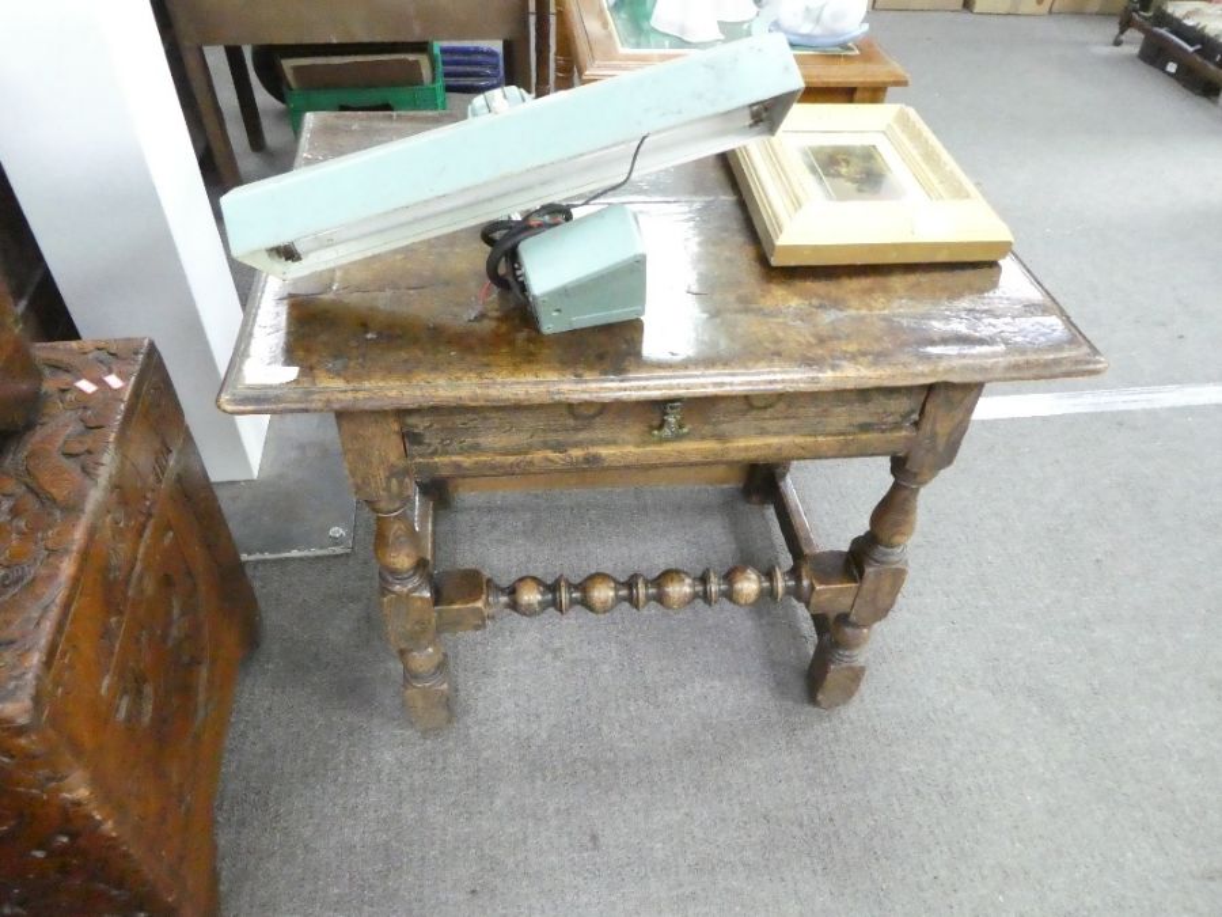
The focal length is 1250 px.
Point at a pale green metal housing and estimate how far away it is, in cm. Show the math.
Position in the image: (511, 158)
Endpoints: (230, 243), (800, 76)
Size in pixels = √((800 - 230)² + (243 - 76)²) = 594 px
Physical size ≈ 44.4 cm
Distance = focal length × physical size / size in pixels = 1250 × 44.4 / 594 = 93.4 cm
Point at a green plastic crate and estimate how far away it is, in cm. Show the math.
Position in the image: (371, 97)
Endpoints: (288, 109), (444, 86)
Size in pixels = √((444 - 288)² + (109 - 86)²) = 158 px
Physical size ≈ 26.0 cm
Distance = focal length × physical size / size in pixels = 1250 × 26.0 / 158 = 205.7 cm
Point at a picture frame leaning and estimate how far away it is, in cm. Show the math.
Position in the image: (862, 192)
Endpoints: (729, 159), (1009, 230)
Size in pixels = √((1009 - 729)² + (230 - 159)²) = 289 px
Physical size ≈ 25.0 cm
Distance = focal length × physical size / size in pixels = 1250 × 25.0 / 289 = 108.1 cm
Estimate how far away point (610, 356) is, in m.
0.983
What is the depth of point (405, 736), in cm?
130.2
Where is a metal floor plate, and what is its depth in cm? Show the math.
Position in the image: (293, 493)
Endpoints: (268, 559), (325, 415)
Size in pixels = √((325 - 268)² + (559 - 415)²) = 155 px
Physical size ≈ 18.9 cm
Distance = focal length × physical size / size in pixels = 1250 × 18.9 / 155 = 152.4 cm
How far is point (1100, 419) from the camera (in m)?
1.756
